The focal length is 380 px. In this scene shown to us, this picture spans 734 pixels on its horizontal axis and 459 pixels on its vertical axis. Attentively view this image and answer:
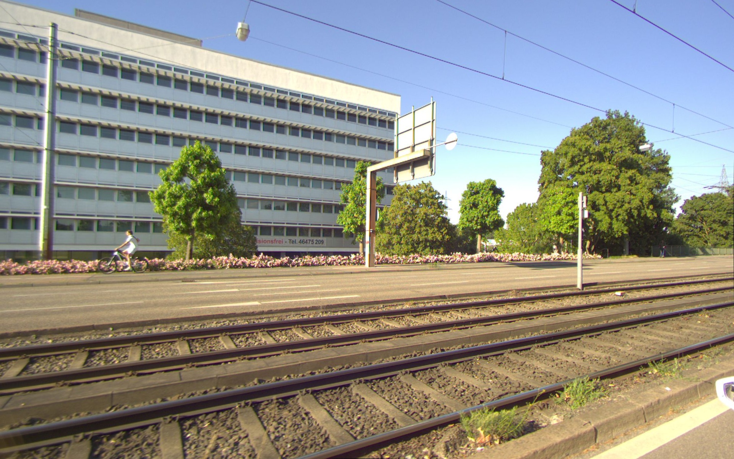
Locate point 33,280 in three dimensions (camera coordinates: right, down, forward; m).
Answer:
(-12.36, 1.72, 13.84)

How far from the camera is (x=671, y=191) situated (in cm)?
4051

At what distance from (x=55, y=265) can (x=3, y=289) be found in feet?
19.5

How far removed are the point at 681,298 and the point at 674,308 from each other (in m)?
2.04

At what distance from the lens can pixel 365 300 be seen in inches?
377

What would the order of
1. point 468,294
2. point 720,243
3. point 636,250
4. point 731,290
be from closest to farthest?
point 468,294 → point 731,290 → point 636,250 → point 720,243

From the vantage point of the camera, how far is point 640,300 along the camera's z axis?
10.9m

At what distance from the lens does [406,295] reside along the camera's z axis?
33.5 feet

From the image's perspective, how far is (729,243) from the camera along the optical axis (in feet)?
187

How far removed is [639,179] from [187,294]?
43.8m

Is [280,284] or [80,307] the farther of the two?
[280,284]

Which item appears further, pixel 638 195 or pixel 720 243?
pixel 720 243

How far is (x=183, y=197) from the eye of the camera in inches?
764

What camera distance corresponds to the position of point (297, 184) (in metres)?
53.6

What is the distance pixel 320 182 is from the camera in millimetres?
55164

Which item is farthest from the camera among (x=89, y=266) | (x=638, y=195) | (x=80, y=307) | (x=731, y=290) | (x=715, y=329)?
(x=638, y=195)

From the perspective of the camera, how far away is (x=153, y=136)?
1770 inches

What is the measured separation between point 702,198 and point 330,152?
2751 inches

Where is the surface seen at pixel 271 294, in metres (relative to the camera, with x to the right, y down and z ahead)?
(-2.90, 1.76, 11.08)

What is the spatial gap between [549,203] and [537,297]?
1178 inches

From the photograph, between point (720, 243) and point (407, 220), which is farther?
point (720, 243)

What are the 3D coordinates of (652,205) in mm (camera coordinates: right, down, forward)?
(30163, -2717, 40170)

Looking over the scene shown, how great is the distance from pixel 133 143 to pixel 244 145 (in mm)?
12423
